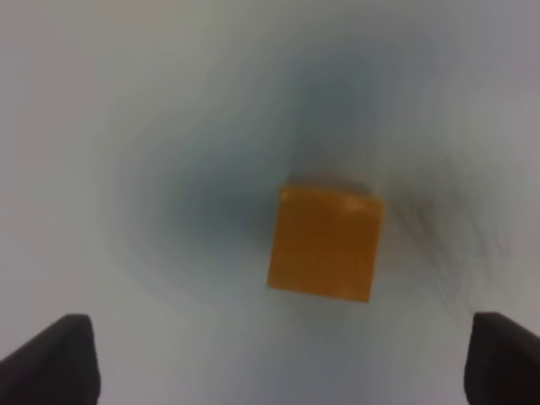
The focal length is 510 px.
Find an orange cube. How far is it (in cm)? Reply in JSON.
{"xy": [325, 243], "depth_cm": 21.6}
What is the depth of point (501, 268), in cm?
25.2
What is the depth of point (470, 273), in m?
0.254
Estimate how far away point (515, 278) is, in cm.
25.2
